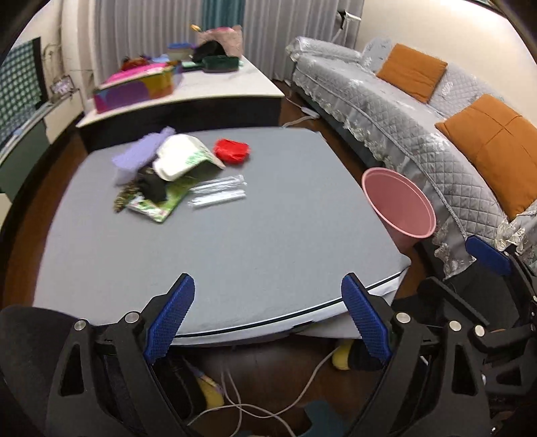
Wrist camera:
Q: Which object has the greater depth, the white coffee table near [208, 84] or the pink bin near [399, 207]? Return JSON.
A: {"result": "pink bin"}
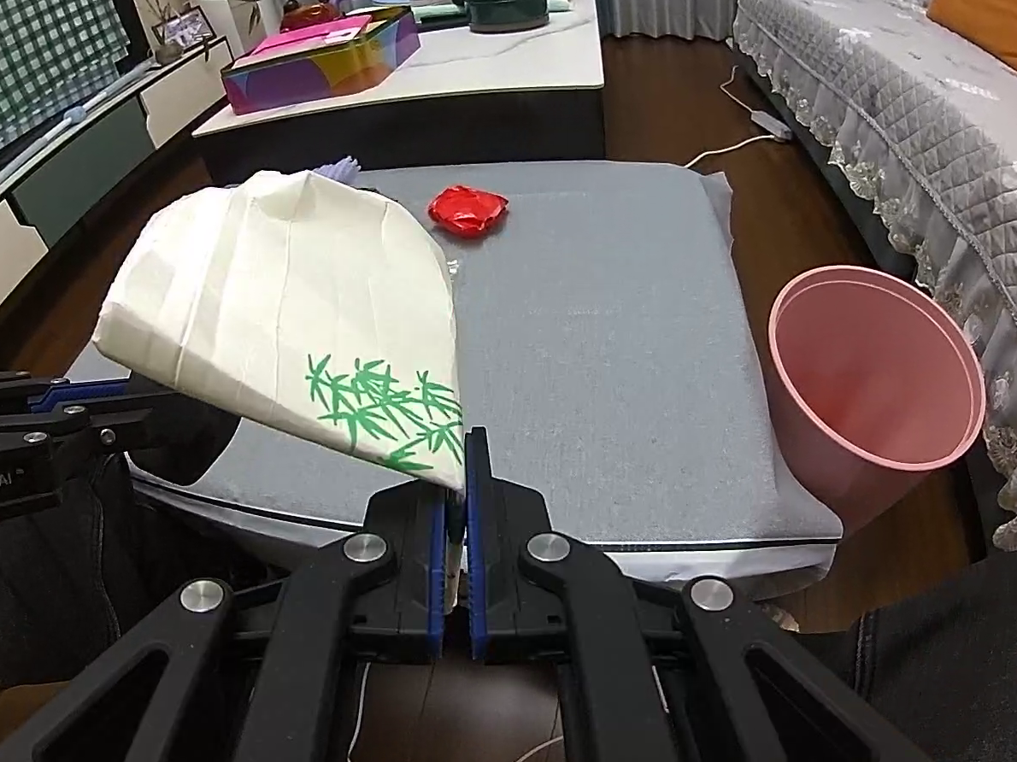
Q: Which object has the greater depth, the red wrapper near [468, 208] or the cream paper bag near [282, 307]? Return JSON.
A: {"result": "red wrapper"}
